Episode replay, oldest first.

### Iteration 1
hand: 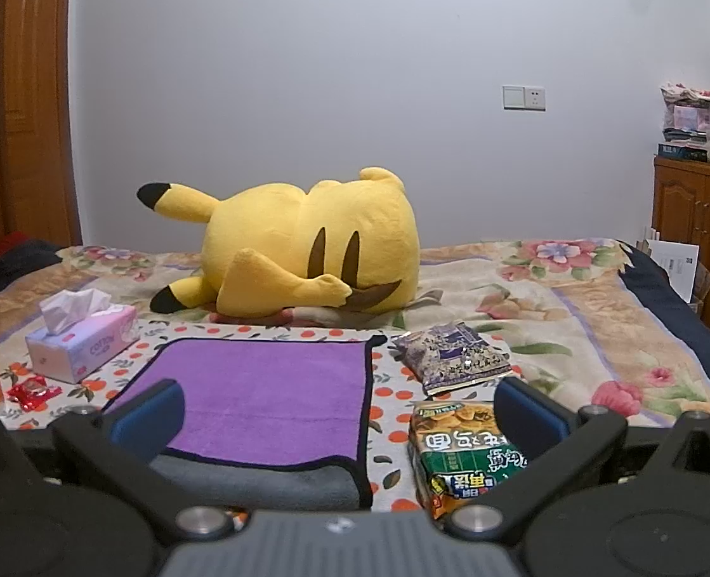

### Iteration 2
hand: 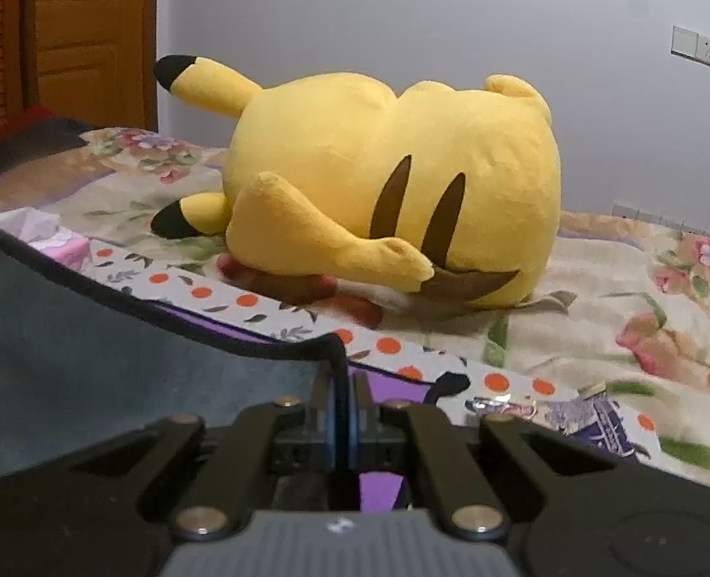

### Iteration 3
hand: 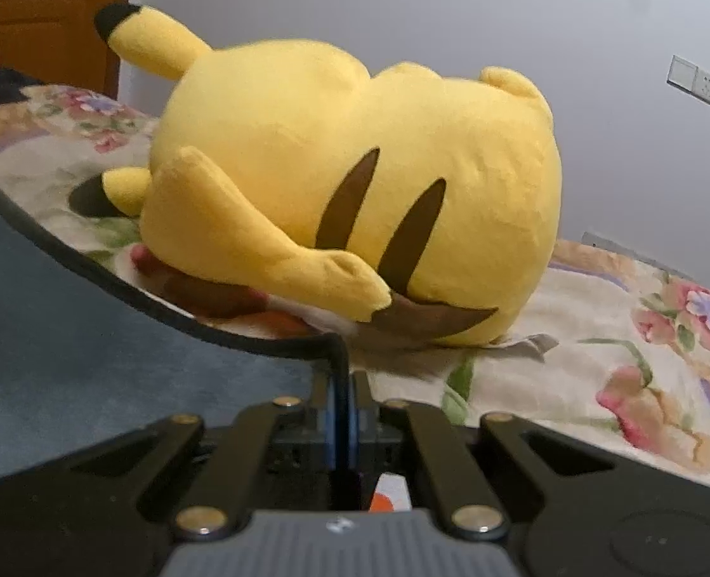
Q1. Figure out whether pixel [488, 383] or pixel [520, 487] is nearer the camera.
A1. Pixel [520, 487]

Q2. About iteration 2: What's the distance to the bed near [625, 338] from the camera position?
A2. 45.4 cm

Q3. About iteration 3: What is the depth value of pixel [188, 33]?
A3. 39.7 cm

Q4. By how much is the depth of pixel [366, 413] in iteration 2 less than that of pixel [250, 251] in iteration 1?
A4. 58.3 cm

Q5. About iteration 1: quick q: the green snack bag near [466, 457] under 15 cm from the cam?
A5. No

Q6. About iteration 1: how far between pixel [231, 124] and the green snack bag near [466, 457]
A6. 172.8 cm

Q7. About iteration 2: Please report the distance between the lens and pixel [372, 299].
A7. 49.9 cm

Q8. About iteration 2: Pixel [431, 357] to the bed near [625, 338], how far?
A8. 24.3 cm

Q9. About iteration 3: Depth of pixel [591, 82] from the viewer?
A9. 113.3 cm

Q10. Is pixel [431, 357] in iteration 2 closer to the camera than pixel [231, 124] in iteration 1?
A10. Yes

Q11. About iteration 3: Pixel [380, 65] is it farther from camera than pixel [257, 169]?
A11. Yes

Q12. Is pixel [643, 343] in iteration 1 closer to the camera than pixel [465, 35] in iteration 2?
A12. Yes

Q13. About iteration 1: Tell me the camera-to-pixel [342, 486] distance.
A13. 34.1 cm

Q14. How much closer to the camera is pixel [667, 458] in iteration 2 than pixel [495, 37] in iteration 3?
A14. 87.1 cm

